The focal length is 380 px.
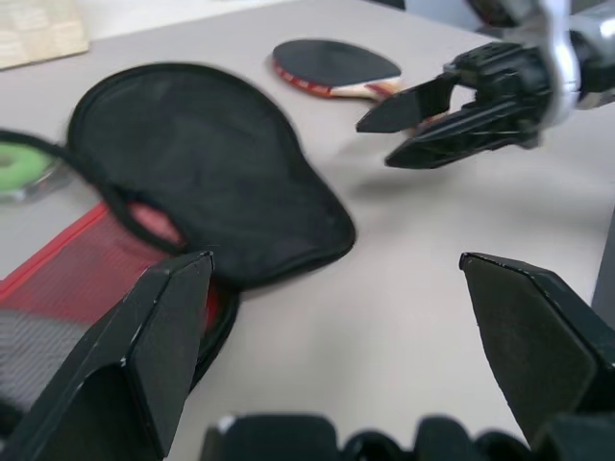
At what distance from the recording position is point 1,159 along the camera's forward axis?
0.269m

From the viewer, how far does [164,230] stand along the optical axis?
0.785 feet

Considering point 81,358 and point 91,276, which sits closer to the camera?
point 81,358

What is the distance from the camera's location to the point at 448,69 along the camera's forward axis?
0.264 m

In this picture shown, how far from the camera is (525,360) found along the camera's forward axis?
76mm

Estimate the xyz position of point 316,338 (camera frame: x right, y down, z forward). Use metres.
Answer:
(0.005, 0.059, 0.208)

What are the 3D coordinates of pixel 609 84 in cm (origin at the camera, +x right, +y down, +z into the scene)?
(18.0, -8.8, 22.2)

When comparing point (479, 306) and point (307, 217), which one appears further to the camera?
point (307, 217)

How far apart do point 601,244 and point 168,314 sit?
337 mm

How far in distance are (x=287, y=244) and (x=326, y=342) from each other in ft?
0.231

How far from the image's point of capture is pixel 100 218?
244 millimetres

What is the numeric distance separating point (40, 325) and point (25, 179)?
4.91 inches

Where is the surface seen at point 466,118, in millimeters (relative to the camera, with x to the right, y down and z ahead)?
(90, -65, 214)

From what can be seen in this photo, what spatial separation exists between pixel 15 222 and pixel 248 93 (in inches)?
9.15

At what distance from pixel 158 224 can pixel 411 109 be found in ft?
0.648

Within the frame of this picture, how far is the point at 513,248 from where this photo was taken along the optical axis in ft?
0.913

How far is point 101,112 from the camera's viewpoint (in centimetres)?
32.5

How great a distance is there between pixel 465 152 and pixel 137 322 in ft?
0.688

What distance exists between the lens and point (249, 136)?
12.85 inches

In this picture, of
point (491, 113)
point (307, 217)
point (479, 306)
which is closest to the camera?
point (479, 306)

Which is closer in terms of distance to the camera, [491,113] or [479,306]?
[479,306]

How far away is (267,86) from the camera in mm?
412

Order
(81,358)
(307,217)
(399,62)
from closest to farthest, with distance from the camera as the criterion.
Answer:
(81,358), (307,217), (399,62)
